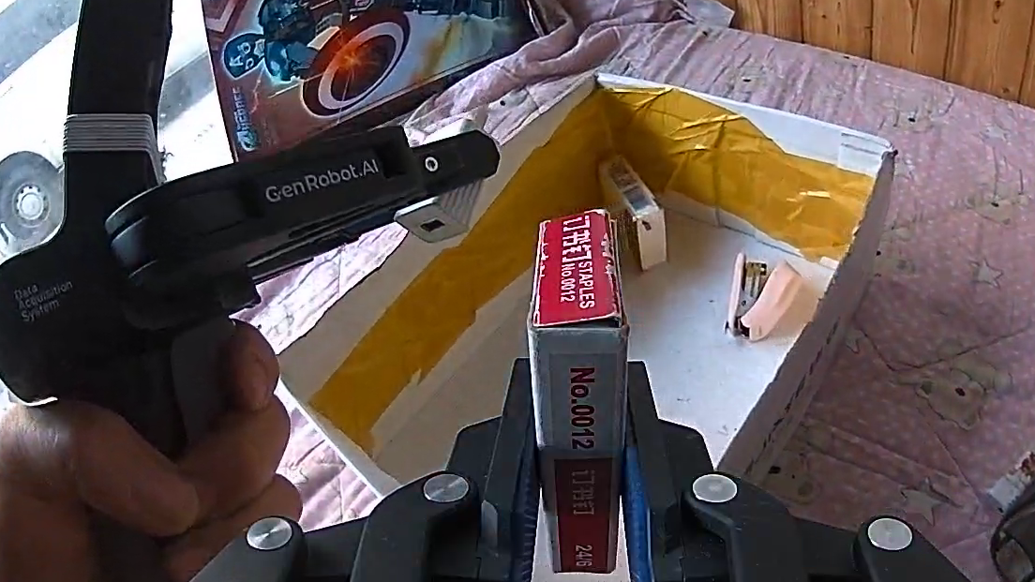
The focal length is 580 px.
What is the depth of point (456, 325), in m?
0.39
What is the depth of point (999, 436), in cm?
26.3
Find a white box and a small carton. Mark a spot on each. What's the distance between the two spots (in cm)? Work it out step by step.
White box: pixel (412, 355), depth ≈ 36.3 cm
Small carton: pixel (578, 326), depth ≈ 8.3 cm
Difference across the image ≈ 12.8 cm
Depth difference = 36.3 − 8.3 = 28.0 cm
Straight-line distance = √(difference across the image² + depth difference²) = √(12.8² + 28.0²) = 30.8 cm
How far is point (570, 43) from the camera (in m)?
0.70
